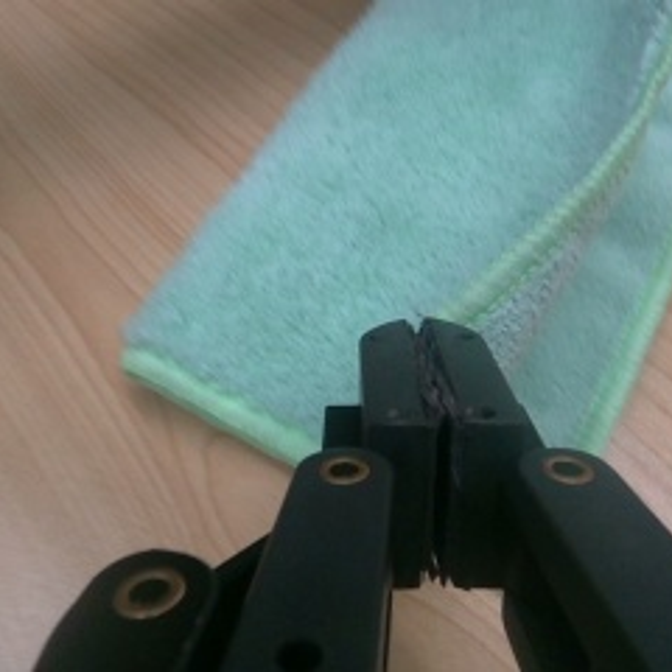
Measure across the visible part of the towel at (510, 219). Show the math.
Physical span: about 13.3 cm
Opposite edges: (282, 121), (671, 288)
Apparent span = sqrt((671 - 282)^2 + (288 - 121)^2) = 423 px
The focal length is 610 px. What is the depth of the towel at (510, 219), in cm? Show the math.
Depth = focal length * physical span / apparent span = 610 * 13.3 / 423 = 19.2 cm
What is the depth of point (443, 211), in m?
0.183
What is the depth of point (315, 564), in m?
0.057
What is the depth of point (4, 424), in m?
0.166
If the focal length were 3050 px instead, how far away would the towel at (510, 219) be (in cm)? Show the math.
Depth = focal length * physical span / apparent span = 3050 * 13.3 / 423 = 95.9 cm
